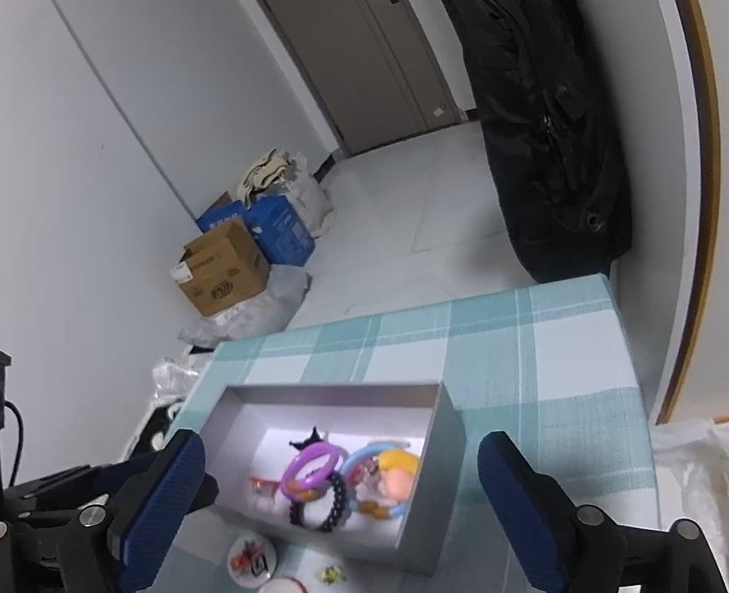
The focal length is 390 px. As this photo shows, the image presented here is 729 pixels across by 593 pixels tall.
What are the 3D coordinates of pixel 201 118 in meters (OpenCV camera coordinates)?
(-0.714, -0.817, 1.493)

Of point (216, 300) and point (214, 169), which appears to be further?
point (214, 169)

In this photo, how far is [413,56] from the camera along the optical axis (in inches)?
79.93

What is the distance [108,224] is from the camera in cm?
103.6

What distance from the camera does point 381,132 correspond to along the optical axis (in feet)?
7.98

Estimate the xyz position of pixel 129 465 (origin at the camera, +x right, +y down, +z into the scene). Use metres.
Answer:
(-0.147, 0.104, 0.192)

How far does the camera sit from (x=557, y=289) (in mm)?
304

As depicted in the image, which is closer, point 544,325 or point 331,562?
point 331,562

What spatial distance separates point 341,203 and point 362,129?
0.85 meters

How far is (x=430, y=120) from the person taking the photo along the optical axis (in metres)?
2.30

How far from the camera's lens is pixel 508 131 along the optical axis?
0.37m

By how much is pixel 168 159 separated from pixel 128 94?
33.1 centimetres

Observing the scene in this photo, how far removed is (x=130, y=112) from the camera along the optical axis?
44.65 inches

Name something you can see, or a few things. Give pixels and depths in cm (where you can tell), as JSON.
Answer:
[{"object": "light-blue ring", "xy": [365, 453]}, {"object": "shallow grey rectangular cardboard box", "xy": [449, 425], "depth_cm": 20.8}, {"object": "small yellow-haired figurine", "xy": [396, 475], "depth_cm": 21.2}]

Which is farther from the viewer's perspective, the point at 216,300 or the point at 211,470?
the point at 216,300

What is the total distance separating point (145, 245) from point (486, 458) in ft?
4.41

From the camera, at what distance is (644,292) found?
0.39 metres

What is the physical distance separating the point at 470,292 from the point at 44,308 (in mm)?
1198
